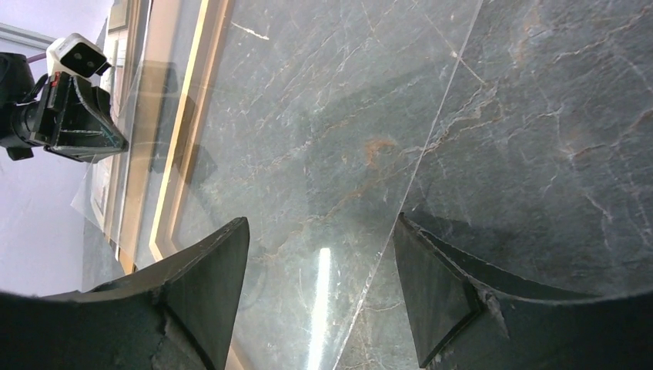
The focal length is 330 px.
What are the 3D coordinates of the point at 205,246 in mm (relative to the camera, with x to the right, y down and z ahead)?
(-38, 19, 104)

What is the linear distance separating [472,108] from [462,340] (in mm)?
92

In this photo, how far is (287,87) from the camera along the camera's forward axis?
0.223 meters

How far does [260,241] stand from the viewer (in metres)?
0.235

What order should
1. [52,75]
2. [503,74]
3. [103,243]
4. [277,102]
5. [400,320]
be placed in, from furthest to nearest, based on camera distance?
[103,243] > [52,75] > [277,102] > [400,320] > [503,74]

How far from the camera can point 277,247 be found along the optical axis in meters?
0.220

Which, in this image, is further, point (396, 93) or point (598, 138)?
point (396, 93)

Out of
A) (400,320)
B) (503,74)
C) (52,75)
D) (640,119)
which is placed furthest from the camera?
(52,75)

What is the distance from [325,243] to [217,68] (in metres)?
0.201

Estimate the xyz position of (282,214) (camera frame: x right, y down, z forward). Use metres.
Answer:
(-0.027, 0.019, 0.219)

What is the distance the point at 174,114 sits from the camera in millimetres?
375

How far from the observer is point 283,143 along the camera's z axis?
0.222 metres

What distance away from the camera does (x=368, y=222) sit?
168 mm

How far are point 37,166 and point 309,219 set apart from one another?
2.857 feet

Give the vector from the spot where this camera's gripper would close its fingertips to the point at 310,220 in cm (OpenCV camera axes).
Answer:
(-0.7, 0.4, 4.9)

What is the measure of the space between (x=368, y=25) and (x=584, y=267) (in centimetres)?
14.3

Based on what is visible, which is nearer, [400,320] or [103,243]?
[400,320]

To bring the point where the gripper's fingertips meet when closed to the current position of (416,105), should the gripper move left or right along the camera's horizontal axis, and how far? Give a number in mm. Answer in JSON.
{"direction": "right", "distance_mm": 43}

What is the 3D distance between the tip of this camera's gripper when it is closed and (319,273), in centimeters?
5.3

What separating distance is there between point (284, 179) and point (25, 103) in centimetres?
42.2

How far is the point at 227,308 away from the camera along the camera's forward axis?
0.114 m

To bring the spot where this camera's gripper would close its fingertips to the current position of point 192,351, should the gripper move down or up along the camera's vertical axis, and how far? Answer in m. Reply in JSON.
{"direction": "down", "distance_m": 0.025}

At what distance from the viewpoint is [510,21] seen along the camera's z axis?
0.124 m

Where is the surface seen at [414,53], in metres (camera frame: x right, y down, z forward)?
(0.042, -0.061, 0.154)

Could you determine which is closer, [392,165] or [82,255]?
[392,165]

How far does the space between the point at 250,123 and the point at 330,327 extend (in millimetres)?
156

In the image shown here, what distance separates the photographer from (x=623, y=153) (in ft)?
0.327
